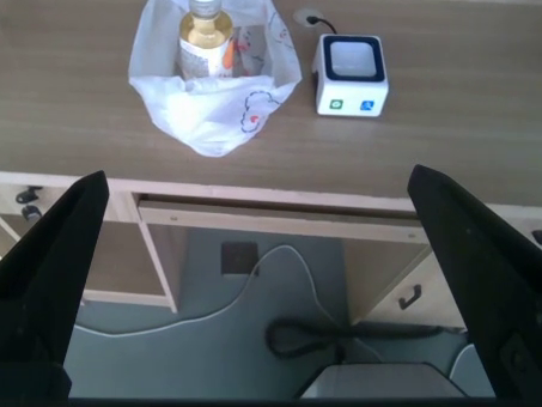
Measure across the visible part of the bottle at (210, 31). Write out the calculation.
True span ≈ 6.5 cm
Endpoints: (180, 31), (231, 31)
Span in the image = 231 - 180 = 51 px
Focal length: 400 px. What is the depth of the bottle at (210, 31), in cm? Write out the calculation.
Depth = focal length · true span / span in the image = 400 · 6.5 / 51 = 51.0 cm
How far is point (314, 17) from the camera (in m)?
0.74
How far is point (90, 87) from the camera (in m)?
0.64
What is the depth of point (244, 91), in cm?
51.7
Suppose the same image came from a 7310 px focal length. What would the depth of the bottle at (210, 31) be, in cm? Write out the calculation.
Depth = focal length · true span / span in the image = 7310 · 6.5 / 51 = 931.7 cm
